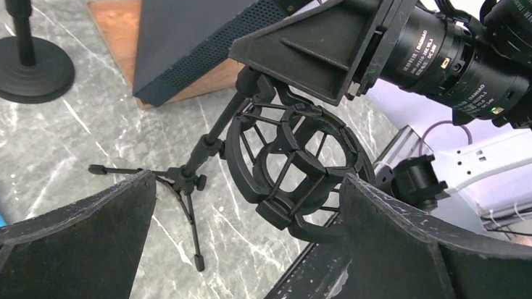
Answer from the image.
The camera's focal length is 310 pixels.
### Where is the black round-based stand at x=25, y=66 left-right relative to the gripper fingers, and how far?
left: 31.4 cm

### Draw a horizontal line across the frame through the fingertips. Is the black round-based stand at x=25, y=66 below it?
no

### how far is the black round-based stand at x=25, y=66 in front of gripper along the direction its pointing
about 25.7 cm

